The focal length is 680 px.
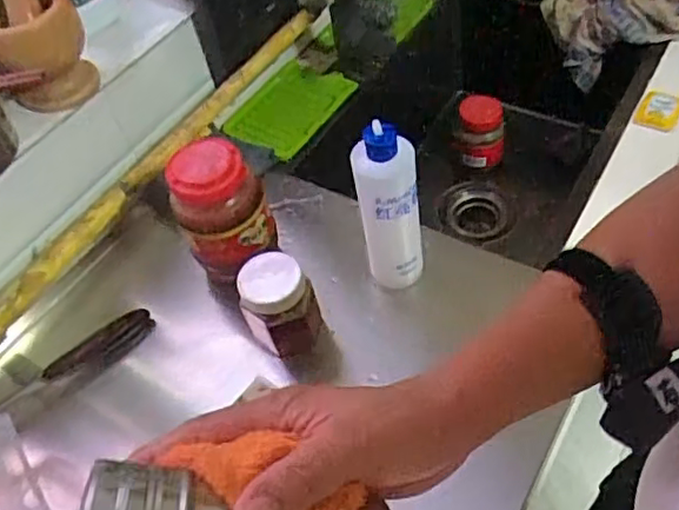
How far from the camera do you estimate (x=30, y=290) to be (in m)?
0.755

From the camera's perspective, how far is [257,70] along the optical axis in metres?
0.954

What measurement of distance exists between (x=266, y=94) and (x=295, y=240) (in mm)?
264

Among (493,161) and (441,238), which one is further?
(493,161)

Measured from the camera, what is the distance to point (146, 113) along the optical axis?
3.194 ft

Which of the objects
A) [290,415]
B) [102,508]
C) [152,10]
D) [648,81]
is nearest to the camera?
[102,508]

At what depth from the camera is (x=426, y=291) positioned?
770mm

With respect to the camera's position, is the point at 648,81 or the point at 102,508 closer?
the point at 102,508

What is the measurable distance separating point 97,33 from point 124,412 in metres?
0.545

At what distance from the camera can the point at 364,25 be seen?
101.8 cm

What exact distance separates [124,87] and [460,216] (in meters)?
0.545

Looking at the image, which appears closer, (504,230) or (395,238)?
(395,238)

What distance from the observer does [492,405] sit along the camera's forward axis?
0.348 meters

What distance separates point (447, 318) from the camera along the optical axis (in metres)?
0.764

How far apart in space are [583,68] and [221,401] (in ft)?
2.640

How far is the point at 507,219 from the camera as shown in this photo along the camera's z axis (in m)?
1.146

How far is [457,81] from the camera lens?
44.01 inches

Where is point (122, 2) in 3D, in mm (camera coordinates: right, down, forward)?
(-262, -310, 897)

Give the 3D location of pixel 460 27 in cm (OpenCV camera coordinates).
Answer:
(19.9, -37.1, 110.7)

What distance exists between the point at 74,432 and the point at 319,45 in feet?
2.237

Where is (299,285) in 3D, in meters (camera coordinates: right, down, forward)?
(-0.038, 0.031, 0.686)

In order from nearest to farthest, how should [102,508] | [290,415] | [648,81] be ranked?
1. [102,508]
2. [290,415]
3. [648,81]

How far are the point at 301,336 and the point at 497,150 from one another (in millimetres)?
579
